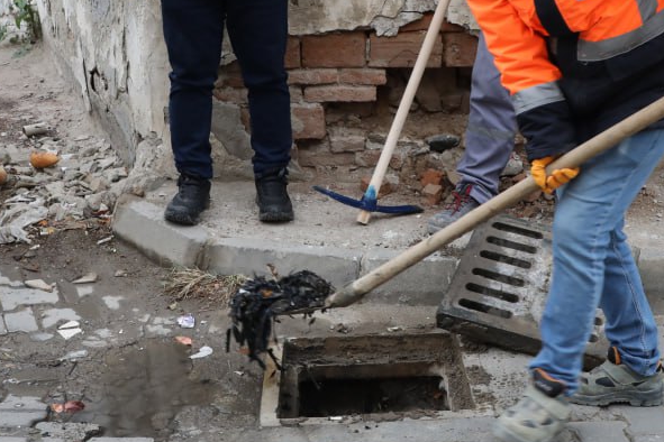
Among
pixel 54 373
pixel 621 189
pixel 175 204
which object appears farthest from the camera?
pixel 175 204

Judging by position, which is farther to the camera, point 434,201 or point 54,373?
point 434,201

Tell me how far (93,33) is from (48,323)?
6.92 ft

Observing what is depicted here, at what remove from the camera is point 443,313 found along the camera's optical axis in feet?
13.2

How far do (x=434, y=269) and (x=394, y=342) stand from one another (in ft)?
1.07

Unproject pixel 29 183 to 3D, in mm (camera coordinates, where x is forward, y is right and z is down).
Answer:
(5534, -1343, -170)

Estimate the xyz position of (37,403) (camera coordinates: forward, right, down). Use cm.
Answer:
(376, -88, 54)

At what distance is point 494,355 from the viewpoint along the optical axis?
3987mm

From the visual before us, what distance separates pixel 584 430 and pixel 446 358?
2.34 feet

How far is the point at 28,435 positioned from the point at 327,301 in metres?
0.96

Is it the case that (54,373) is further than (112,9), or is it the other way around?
(112,9)

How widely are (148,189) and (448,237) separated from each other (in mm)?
1904

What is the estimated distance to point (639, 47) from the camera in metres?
3.10

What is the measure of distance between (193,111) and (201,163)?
0.20 meters

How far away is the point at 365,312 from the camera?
4.31 m

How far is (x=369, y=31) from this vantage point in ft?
16.2

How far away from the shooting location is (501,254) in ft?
14.0

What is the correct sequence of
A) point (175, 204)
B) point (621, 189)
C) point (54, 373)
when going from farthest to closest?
point (175, 204) → point (54, 373) → point (621, 189)

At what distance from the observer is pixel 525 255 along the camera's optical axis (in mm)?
4242

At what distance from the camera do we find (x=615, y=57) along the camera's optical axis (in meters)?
3.10

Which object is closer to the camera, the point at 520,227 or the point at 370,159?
the point at 520,227

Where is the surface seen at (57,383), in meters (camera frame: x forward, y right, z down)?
(3.91, -0.85, 0.50)

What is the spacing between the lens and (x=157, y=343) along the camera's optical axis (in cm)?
418
